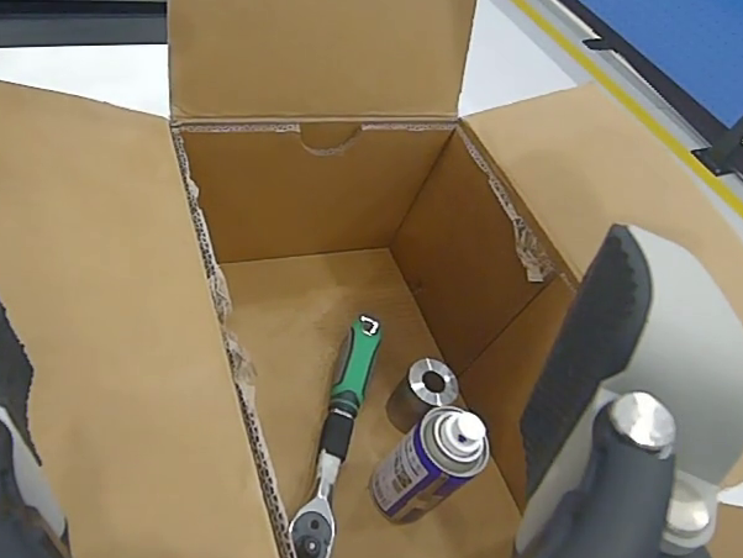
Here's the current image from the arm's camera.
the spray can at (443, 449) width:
4.0 cm.
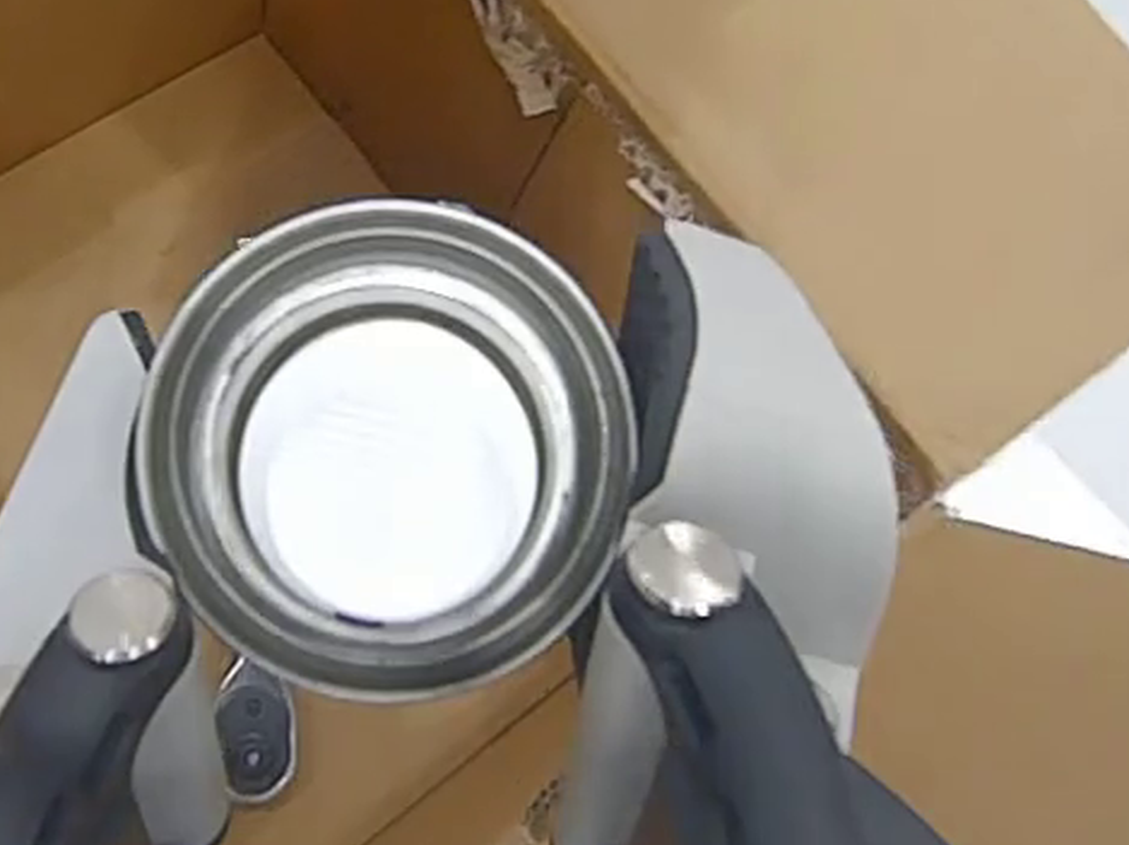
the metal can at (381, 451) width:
3.9 cm.
